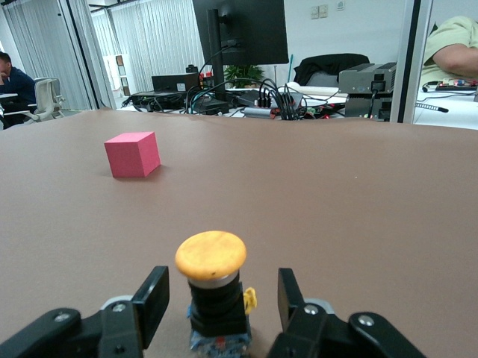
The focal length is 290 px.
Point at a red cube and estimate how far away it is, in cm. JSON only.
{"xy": [131, 152], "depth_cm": 44.6}
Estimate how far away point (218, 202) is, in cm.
36.1
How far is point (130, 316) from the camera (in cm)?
10.7
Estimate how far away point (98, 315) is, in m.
0.116
